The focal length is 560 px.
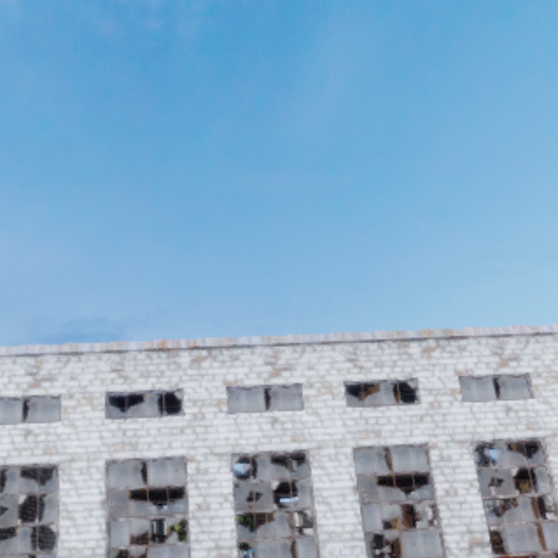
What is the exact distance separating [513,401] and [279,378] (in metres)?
9.06

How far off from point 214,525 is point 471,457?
986cm

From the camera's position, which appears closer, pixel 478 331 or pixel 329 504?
pixel 329 504

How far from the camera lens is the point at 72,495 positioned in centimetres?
1787

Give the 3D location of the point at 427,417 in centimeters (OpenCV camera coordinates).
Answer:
(554, 544, 2123)

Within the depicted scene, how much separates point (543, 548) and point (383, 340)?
21939mm

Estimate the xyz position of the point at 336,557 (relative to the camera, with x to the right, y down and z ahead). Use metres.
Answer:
(2.01, 9.76, 18.29)

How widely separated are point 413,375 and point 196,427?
28.3 ft

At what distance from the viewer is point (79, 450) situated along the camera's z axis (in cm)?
1865

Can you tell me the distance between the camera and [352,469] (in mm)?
19844

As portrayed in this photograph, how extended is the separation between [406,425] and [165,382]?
30.2 ft

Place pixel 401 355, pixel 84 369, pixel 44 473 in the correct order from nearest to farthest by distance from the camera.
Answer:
pixel 84 369 < pixel 401 355 < pixel 44 473

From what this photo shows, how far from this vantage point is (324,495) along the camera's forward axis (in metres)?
19.2

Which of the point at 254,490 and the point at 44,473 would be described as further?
the point at 254,490

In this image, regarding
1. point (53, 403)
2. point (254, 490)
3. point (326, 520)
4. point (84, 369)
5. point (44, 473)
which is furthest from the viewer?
point (254, 490)

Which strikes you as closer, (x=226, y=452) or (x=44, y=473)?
(x=226, y=452)

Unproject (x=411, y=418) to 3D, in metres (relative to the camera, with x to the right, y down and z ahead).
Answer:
(4.94, 5.49, 21.11)

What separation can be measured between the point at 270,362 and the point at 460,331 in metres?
7.66

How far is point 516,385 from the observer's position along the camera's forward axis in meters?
32.4

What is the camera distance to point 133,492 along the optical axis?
111 feet

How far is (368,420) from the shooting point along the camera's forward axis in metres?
20.8

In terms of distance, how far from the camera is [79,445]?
18734 mm

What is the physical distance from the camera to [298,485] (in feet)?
117
